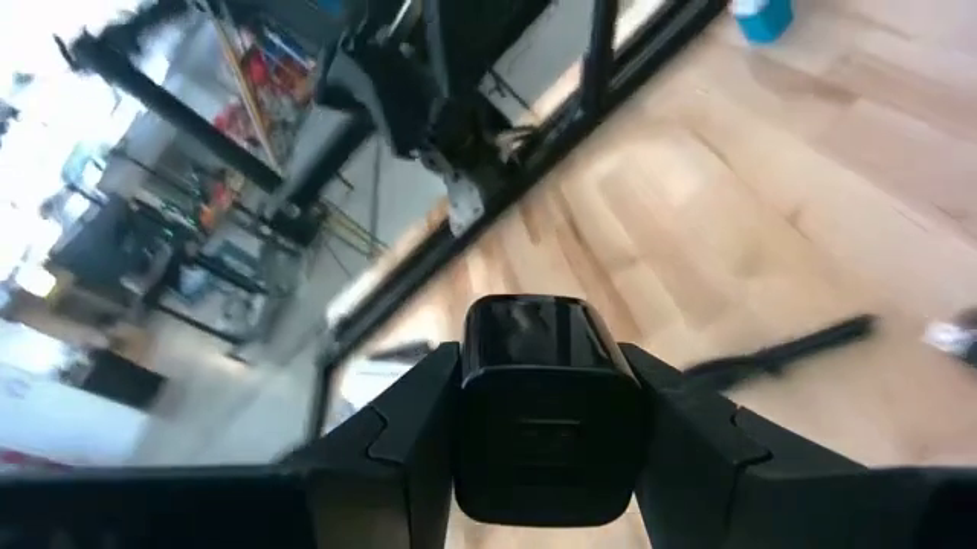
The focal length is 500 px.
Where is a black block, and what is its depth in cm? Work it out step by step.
Position in the image: (530, 412)
Edges: (460, 405), (647, 419)
Apparent size = √((647 − 460)² + (419 − 405)²) = 188 px
Actual size ≈ 3.2 cm
Distance = focal length × actual size / apparent size = 500 × 3.2 / 188 = 8.5 cm
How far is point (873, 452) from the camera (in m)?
0.232
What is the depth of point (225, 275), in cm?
346.2
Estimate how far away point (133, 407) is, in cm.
397.2
